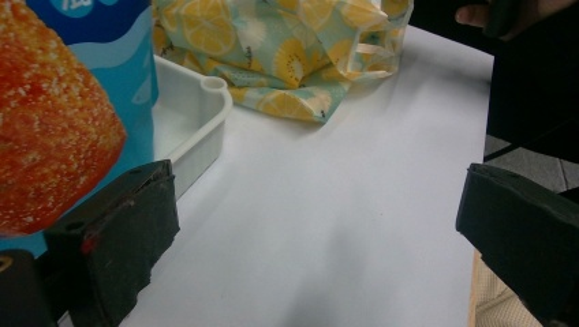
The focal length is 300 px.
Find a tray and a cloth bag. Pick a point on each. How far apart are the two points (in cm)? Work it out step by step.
Tray: at (194, 105), depth ≈ 20.0 cm
Cloth bag: at (290, 49), depth ≈ 22.4 cm
Offset in the image plane ≈ 8.0 cm
Depth offset = 22.4 - 20.0 = 2.4 cm
Straight-line distance = sqrt(offset in the image plane^2 + depth offset^2) = sqrt(8.0^2 + 2.4^2) = 8.4 cm
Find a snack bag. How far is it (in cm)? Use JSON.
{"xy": [79, 81], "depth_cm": 10.6}
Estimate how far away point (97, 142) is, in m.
0.12
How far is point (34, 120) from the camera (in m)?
0.10
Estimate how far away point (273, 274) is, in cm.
14.8
